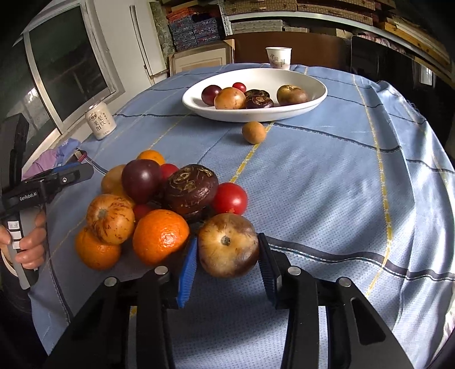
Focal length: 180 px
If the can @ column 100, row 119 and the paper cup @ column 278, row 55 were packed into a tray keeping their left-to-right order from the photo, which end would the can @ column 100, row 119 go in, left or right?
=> left
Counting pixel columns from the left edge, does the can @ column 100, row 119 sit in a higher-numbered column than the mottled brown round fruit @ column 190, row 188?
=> no
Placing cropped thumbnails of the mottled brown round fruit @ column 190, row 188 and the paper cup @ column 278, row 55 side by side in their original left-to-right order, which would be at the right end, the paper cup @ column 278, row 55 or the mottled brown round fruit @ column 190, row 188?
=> the paper cup
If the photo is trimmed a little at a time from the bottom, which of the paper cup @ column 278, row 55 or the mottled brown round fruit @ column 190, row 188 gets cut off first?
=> the mottled brown round fruit
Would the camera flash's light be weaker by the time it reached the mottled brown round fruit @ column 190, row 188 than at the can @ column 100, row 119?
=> no
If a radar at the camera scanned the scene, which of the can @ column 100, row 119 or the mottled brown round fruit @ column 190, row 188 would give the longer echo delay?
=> the can
